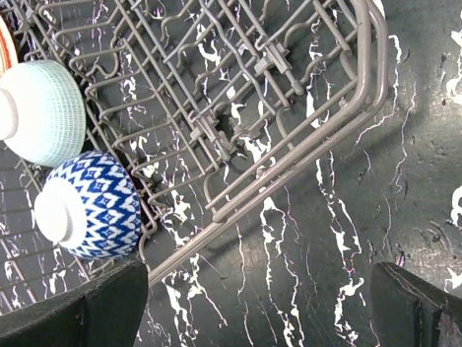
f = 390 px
Let's figure out how wide the blue-white bowl at (87, 208) is. -> 9.6 centimeters
How far is the blue-white bowl at (87, 208) from me, looking through this camera? -> 35.6 centimeters
